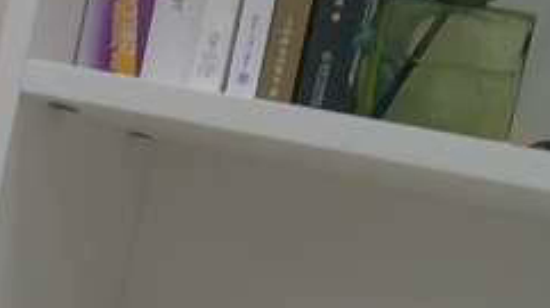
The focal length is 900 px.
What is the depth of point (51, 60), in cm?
51.1
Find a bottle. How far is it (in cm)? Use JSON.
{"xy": [443, 69], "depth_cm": 52.8}
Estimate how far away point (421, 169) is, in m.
0.43
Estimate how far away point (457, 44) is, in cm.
52.4
